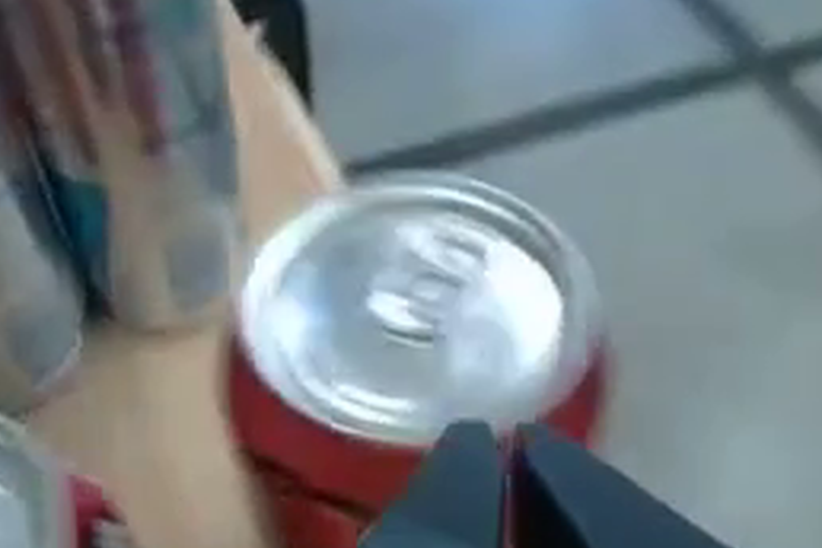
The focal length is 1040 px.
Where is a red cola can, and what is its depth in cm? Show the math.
Location: (422, 313)
Edge pixels: (237, 434), (579, 255)
Size in pixels = √((579 − 237)² + (434 − 255)²) = 386 px
Physical size ≈ 6.2 cm
Distance = focal length × physical size / size in pixels = 1040 × 6.2 / 386 = 16.7 cm
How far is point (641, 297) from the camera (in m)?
1.57
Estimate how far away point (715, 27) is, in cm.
201.4
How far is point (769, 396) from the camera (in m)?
1.47
